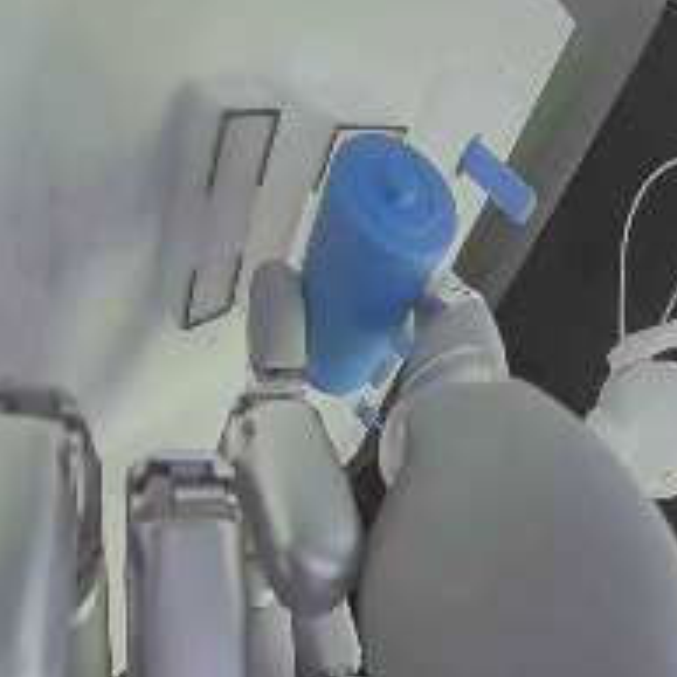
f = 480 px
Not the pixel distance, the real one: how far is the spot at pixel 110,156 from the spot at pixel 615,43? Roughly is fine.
49 cm
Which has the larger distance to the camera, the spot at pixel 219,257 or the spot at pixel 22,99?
the spot at pixel 219,257
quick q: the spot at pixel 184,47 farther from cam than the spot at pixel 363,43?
no
